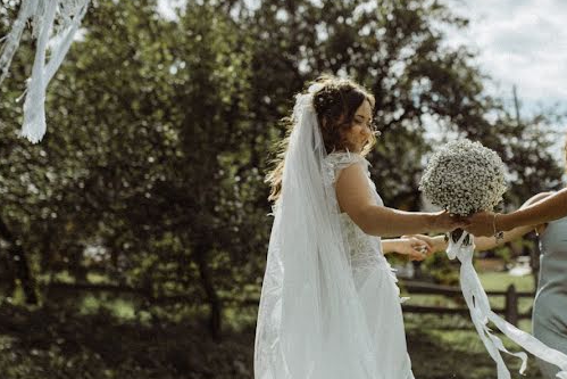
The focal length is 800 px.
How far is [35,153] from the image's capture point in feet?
44.3

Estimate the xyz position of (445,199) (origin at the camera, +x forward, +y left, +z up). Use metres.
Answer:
(3.79, -0.78, -0.05)

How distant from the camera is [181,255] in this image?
12.9 meters

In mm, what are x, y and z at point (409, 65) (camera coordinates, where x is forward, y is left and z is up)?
(17408, -2784, 2734)

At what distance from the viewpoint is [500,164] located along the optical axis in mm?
3915

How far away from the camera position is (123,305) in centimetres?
2057

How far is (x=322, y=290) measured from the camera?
403cm

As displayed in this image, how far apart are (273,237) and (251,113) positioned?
11503 millimetres

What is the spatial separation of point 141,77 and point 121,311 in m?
7.89

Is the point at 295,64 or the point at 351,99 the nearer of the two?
the point at 351,99

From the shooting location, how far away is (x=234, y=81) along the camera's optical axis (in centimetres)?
1290

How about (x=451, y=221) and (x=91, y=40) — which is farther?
(x=91, y=40)

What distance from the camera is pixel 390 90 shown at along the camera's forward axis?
1762cm

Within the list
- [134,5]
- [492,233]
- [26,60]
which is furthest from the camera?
[26,60]

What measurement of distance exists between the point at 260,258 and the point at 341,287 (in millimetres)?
8668

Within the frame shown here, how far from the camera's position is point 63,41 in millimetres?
3443

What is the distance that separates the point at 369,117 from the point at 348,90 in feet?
0.61

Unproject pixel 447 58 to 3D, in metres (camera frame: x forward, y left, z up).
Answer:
(17.33, -3.60, 2.88)

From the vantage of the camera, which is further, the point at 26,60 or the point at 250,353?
the point at 26,60

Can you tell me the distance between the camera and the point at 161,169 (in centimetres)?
1258

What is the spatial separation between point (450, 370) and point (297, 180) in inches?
379

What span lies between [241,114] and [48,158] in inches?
129

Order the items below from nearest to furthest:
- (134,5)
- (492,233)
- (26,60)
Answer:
1. (492,233)
2. (134,5)
3. (26,60)
